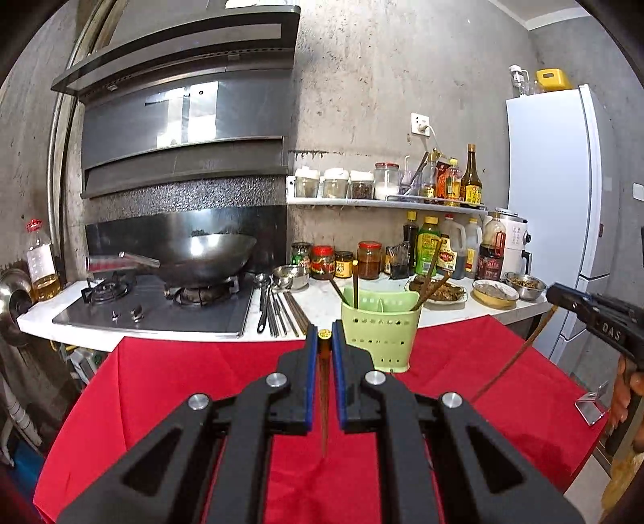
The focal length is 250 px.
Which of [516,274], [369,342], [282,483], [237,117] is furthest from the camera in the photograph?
[516,274]

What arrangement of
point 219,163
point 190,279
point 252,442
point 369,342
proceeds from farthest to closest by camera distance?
point 219,163
point 190,279
point 369,342
point 252,442

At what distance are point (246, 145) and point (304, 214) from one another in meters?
0.329

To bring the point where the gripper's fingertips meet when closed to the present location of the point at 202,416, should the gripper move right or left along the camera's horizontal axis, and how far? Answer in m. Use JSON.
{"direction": "left", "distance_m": 0.035}

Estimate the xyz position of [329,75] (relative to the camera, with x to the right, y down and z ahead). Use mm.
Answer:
(29, -733, 714)

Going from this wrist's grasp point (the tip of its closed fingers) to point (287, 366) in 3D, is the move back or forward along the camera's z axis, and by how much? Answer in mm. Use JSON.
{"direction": "back", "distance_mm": 41}

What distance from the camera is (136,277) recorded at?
0.807 meters

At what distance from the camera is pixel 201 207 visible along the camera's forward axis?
2.657 ft

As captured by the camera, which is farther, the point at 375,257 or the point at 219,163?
the point at 375,257

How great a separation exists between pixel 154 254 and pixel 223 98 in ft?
1.865

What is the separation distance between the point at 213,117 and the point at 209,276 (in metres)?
0.540

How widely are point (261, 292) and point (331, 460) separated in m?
0.568

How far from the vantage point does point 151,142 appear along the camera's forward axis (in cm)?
64.5

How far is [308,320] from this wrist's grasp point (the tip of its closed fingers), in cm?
48.9

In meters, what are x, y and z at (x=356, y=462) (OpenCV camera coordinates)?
(0.046, 0.248, 0.251)

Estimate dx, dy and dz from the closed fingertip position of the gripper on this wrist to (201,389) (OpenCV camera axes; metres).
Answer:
(-0.207, 0.168, 0.229)

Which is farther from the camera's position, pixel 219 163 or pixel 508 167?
pixel 508 167

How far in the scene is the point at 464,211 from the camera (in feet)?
2.736

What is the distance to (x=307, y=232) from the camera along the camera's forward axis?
906 millimetres

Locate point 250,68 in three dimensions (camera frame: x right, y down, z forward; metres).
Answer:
(-0.240, -0.686, 0.603)

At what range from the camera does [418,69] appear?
733 millimetres

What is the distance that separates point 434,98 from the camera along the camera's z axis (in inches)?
30.88

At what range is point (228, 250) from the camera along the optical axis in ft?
2.595

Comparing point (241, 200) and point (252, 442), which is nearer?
point (252, 442)

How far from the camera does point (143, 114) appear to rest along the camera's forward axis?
593mm

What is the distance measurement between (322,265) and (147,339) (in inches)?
22.58

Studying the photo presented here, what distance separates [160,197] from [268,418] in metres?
0.974
